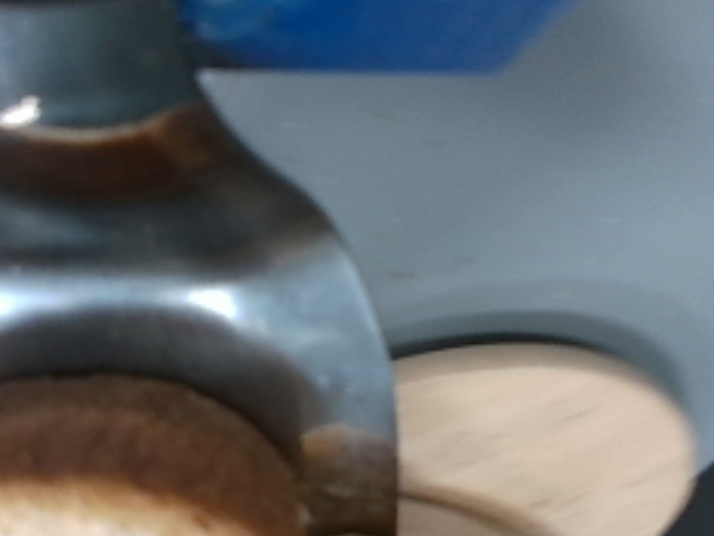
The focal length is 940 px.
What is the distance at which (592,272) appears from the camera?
220 mm

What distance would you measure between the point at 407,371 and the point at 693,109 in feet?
0.266

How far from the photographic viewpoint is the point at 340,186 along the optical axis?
0.640 ft

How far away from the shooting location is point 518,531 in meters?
0.247

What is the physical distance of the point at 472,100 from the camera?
7.36 inches

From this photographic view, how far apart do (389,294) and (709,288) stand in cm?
7.8

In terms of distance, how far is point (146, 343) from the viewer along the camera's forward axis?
7.6 cm

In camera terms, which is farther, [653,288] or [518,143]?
[653,288]

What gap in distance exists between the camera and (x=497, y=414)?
22.1 centimetres

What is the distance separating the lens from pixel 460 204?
0.664ft

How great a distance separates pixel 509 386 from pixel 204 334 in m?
0.148

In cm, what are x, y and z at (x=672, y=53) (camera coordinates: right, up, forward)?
(6.1, 4.1, 18.7)

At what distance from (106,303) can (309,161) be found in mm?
118

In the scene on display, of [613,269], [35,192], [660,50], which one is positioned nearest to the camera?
[35,192]

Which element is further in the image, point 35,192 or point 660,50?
point 660,50

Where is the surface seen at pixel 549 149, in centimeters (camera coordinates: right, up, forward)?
(4.0, 2.4, 19.7)

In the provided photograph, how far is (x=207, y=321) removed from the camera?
3.02 inches

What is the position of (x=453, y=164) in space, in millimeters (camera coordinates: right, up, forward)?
(20, 21, 196)

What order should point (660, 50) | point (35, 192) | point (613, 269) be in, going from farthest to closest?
point (613, 269), point (660, 50), point (35, 192)

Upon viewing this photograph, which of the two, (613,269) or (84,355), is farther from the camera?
(613,269)

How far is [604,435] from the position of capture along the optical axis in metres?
0.231

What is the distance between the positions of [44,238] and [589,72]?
0.138m

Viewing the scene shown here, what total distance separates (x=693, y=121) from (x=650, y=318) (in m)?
0.055
